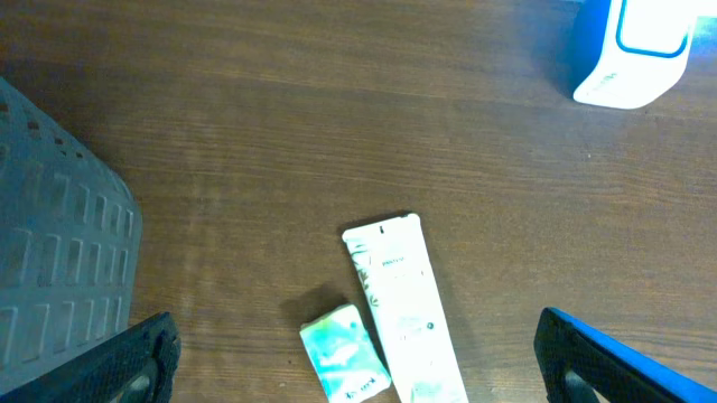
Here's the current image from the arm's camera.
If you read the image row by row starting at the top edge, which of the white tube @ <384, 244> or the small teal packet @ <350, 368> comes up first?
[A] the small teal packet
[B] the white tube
[B] the white tube
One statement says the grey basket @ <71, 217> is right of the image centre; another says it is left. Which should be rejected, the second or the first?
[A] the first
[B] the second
[A] the first
